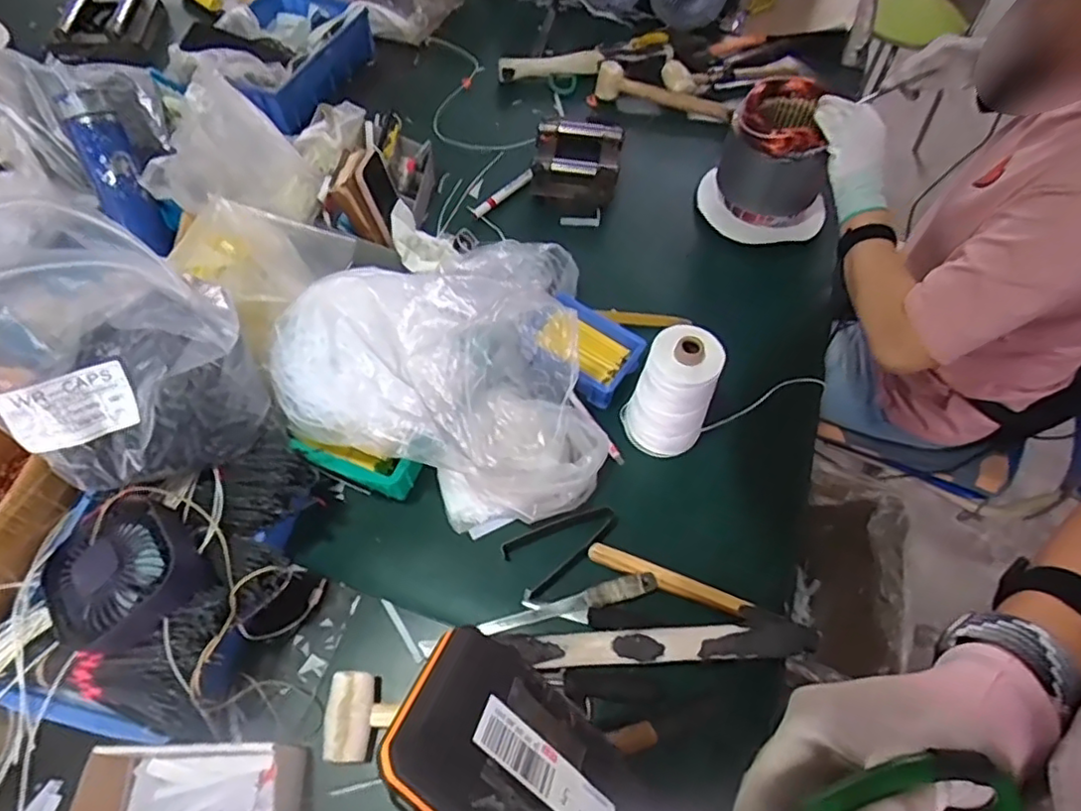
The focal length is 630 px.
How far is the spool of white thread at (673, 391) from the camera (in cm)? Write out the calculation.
Edge pixels: (704, 329), (647, 454)
Real span parallel to the image plane: about 16.2 cm
Apparent span = sqrt((704 - 647)^2 + (454 - 329)^2) = 137 px
Depth = focal length * real span / apparent span = 630 * 16.2 / 137 = 74.5 cm
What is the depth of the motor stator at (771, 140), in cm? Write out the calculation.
Edge pixels: (771, 77), (771, 221)
Real span parallel to the image plane: about 21.3 cm
Apparent span = 221 - 77 = 144 px
Depth = focal length * real span / apparent span = 630 * 21.3 / 144 = 93.2 cm
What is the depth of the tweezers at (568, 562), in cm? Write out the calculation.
Edge pixels: (610, 508), (521, 601)
Real span parallel to the image plane: about 14.6 cm
Apparent span = sqrt((610 - 521)^2 + (601 - 508)^2) = 129 px
Depth = focal length * real span / apparent span = 630 * 14.6 / 129 = 71.3 cm
